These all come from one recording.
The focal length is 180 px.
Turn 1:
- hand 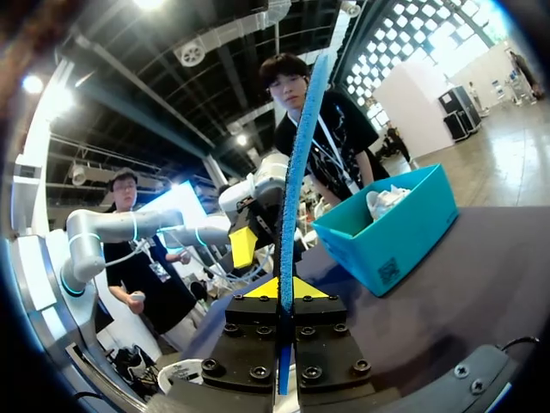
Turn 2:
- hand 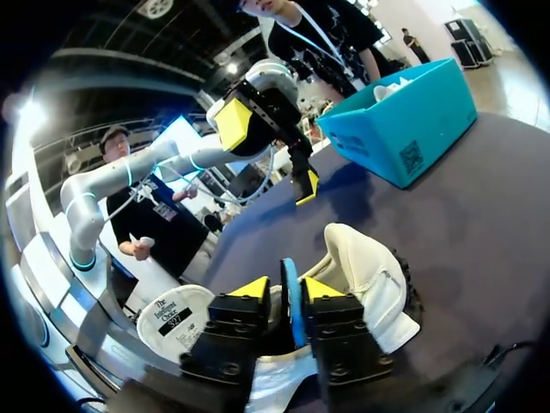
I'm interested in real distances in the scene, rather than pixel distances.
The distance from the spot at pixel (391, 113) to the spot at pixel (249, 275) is 411 mm.
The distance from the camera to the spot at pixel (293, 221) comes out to 447 mm.
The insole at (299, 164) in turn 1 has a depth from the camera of 79 mm.
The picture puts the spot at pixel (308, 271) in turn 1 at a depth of 622 mm.
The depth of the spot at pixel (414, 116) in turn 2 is 194 mm.
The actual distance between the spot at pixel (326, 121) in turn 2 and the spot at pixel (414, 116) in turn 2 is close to 250 mm.
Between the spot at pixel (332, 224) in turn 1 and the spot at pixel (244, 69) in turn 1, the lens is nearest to the spot at pixel (332, 224) in turn 1.
